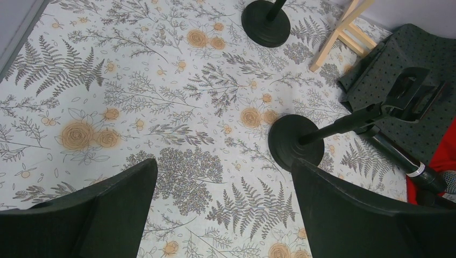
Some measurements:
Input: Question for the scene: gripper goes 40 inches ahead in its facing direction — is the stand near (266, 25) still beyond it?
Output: No
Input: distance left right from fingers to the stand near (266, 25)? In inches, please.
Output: Right 3.1 inches
